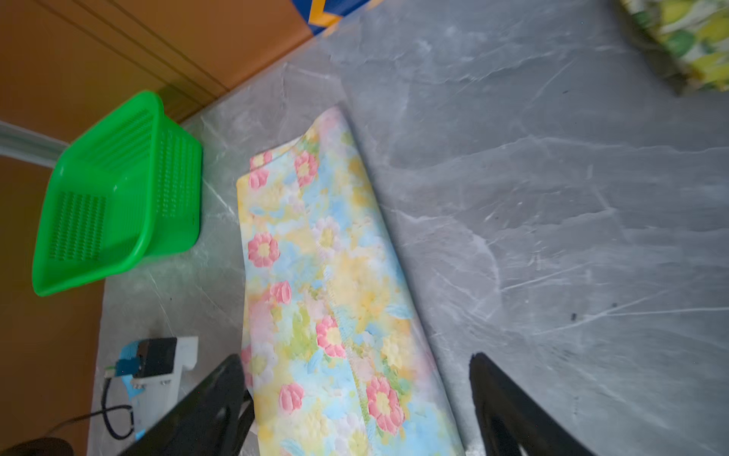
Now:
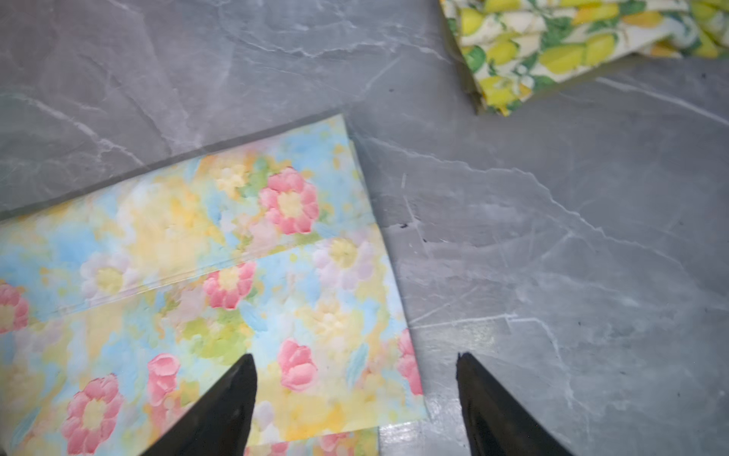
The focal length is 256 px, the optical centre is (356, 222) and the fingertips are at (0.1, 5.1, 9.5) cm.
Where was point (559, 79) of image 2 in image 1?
out of view
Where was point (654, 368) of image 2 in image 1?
out of view
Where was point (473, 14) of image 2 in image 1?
[676, 2]
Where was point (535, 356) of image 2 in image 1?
out of view
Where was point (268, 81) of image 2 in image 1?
[440, 107]
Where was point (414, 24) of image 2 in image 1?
[585, 28]
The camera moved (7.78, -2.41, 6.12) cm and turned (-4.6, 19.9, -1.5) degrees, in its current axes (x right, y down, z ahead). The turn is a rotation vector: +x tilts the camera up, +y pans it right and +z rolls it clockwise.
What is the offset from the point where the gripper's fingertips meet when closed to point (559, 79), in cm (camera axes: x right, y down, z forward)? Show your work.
Same point in image 1: out of view, so can't triangulate
Depth by eye ≈ 16.4 cm
Right of the camera ≈ 13.1 cm
Down from the camera ≈ -8.6 cm
Offset = (right, down, depth) - fingertips = (13.1, -8.6, 16.4) - (0.1, 5.1, 9.5) = (13.0, -13.7, 6.9) cm
If I closed now, would that point be between the fingertips? no
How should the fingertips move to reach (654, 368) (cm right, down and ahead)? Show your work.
Same point in image 1: out of view, so can't triangulate
Depth by eye ≈ 18.1 cm
Right of the camera ≈ 21.1 cm
Down from the camera ≈ 9.6 cm
Offset = (right, down, depth) - fingertips = (21.1, 9.6, 18.1) - (0.1, 5.1, 9.5) = (21.0, 4.5, 8.6) cm
If I closed now, would that point be between the fingertips? no
